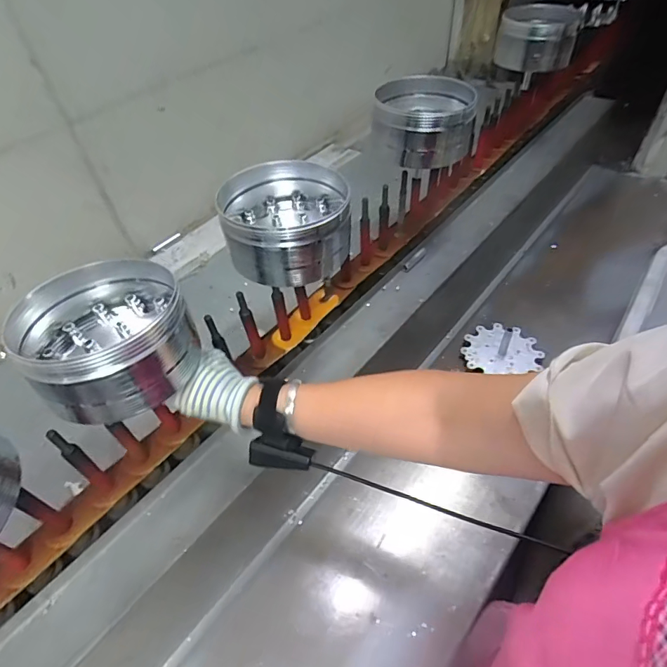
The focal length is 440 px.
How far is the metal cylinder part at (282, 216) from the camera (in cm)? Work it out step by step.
Edges: (218, 220), (351, 220)
Actual size ≈ 17.3 cm
Size in pixels = 351 − 218 = 133 px
Depth = focal length × actual size / size in pixels = 440 × 17.3 / 133 = 57.2 cm
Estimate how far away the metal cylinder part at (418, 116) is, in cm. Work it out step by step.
Edges: (371, 122), (475, 122)
Actual size ≈ 17.3 cm
Size in pixels = 475 − 371 = 104 px
Depth = focal length × actual size / size in pixels = 440 × 17.3 / 104 = 73.2 cm
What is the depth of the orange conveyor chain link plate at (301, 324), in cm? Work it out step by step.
Edges: (333, 294), (279, 349)
Actual size ≈ 12.3 cm
Size in pixels = √((333 − 279)² + (349 − 294)²) = 77 px
Depth = focal length × actual size / size in pixels = 440 × 12.3 / 77 = 70.3 cm
